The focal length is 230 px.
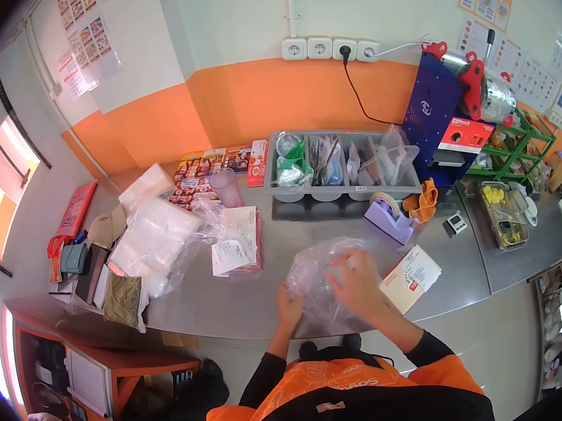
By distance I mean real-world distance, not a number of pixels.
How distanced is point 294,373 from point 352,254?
0.256 metres

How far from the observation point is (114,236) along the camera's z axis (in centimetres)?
73.4

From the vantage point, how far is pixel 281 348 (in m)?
0.411

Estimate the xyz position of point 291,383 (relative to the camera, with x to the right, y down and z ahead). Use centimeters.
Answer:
(1.2, 30.1, 30.5)

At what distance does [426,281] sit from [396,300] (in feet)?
0.334

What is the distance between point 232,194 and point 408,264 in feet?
1.825

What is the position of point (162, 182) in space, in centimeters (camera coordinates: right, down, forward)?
(-47.5, -11.3, 80.2)

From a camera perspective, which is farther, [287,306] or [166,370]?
[166,370]

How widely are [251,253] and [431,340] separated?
49.0 cm

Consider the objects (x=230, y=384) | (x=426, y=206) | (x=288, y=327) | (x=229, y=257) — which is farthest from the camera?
(x=230, y=384)

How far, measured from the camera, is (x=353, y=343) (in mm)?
1100

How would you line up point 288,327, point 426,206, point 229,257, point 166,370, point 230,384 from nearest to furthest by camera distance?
point 288,327
point 229,257
point 426,206
point 166,370
point 230,384

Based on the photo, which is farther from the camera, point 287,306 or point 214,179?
point 214,179

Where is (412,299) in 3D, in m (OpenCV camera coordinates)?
(0.335, 0.228, 0.471)

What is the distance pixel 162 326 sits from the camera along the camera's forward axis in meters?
0.631

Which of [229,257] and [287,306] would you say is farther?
[229,257]

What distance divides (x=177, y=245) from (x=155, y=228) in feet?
0.405

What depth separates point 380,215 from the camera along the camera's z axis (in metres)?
0.622

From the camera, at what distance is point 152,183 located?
2.630 feet

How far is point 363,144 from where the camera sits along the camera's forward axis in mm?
782

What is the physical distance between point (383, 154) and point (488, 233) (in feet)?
1.815

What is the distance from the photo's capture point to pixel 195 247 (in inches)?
27.19

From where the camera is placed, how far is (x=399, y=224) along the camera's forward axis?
600 millimetres
